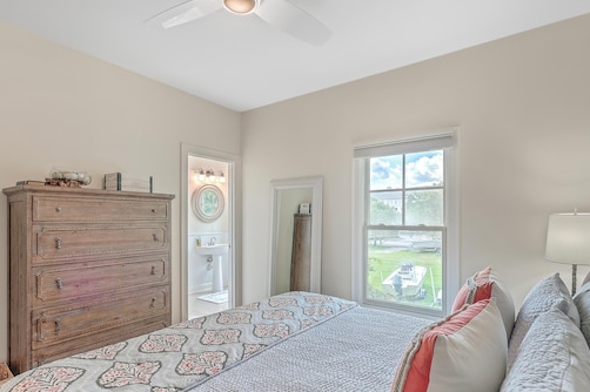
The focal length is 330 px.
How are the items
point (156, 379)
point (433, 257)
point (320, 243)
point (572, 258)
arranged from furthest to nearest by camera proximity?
point (320, 243) → point (433, 257) → point (572, 258) → point (156, 379)

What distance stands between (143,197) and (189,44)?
1.30 metres

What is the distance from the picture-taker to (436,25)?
2.37 metres

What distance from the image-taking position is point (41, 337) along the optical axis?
6.85 ft

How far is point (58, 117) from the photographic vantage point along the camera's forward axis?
2652mm

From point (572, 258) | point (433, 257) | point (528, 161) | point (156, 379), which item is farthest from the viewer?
point (433, 257)

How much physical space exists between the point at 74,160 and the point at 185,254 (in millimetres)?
1347

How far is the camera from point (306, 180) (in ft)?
11.9

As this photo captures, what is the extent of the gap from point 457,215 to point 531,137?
76 centimetres

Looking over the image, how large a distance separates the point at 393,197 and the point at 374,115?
82 centimetres

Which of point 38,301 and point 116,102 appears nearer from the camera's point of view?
point 38,301

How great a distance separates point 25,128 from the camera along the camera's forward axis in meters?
2.48

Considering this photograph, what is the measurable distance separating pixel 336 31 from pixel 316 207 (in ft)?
5.62

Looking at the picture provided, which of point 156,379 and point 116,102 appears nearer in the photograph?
point 156,379

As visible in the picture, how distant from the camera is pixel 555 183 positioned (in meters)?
2.30

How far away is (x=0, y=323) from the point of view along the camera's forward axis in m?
2.29

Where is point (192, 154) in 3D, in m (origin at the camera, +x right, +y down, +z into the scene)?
(-1.16, -0.46, 3.70)

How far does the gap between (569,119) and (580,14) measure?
704 millimetres

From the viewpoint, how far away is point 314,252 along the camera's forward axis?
3.49m

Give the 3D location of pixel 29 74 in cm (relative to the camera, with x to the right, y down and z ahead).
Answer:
(-201, -92, 251)

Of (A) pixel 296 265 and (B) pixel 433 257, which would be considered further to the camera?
(A) pixel 296 265

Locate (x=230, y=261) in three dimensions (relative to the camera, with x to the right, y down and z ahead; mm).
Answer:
(-798, 822, 4053)

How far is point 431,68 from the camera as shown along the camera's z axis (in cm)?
286
